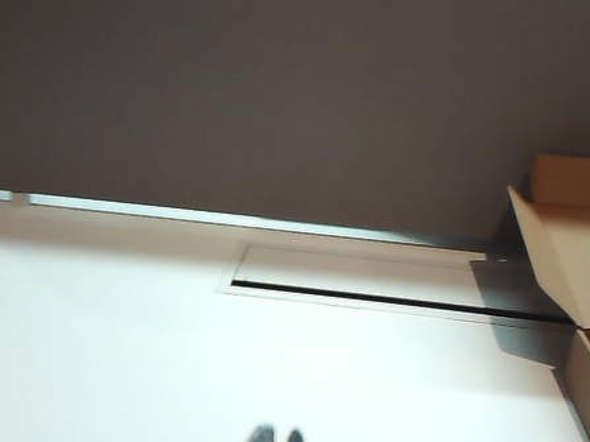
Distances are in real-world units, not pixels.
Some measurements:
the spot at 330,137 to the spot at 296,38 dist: 119 mm
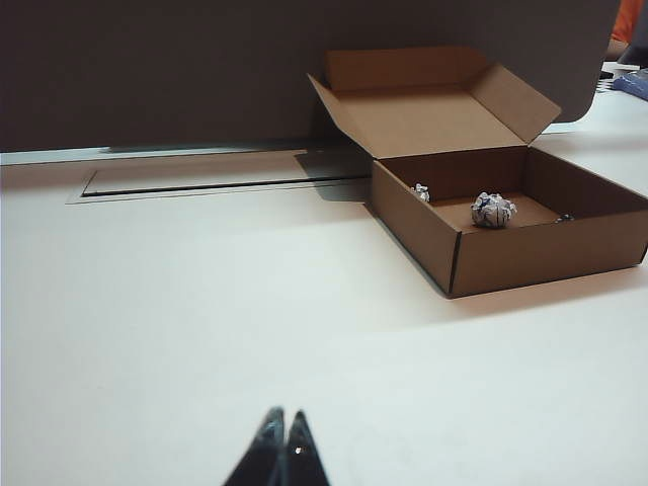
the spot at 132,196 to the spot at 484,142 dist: 433 mm
